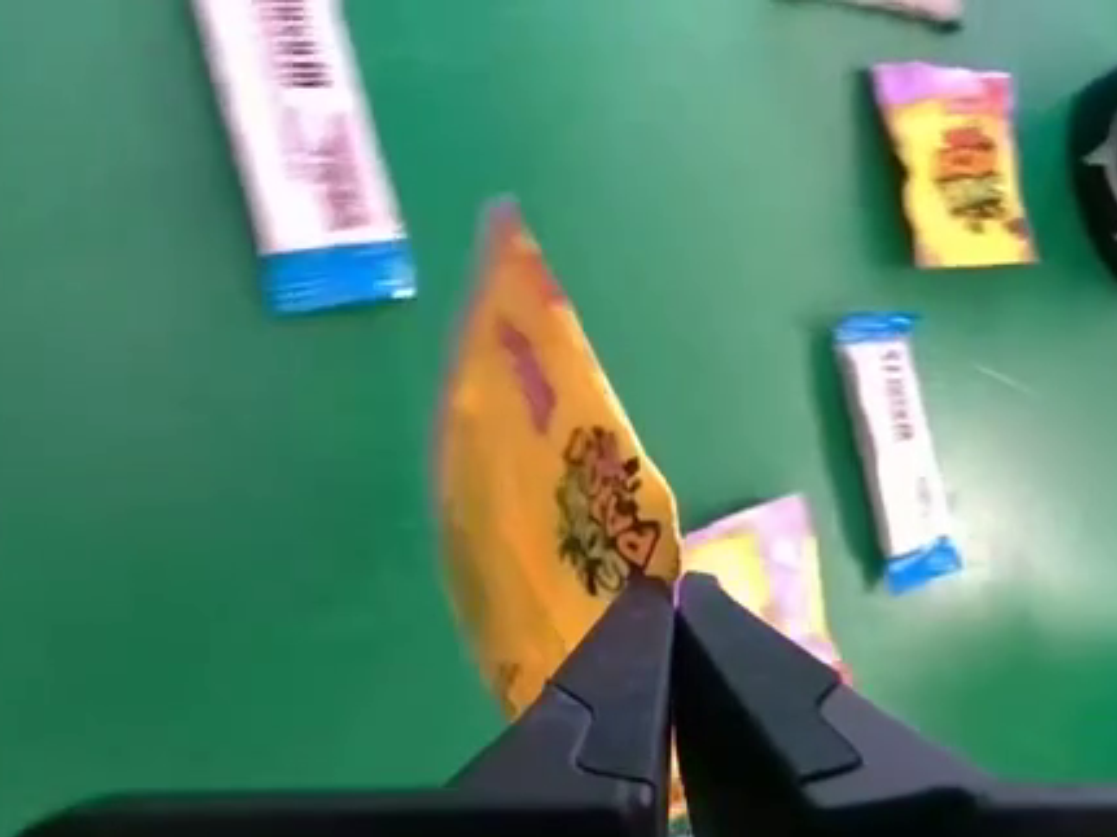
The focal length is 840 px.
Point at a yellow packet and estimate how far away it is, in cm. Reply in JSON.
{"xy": [949, 104], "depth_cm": 30.2}
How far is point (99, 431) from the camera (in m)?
0.168
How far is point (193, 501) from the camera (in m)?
0.175
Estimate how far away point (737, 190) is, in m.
0.262
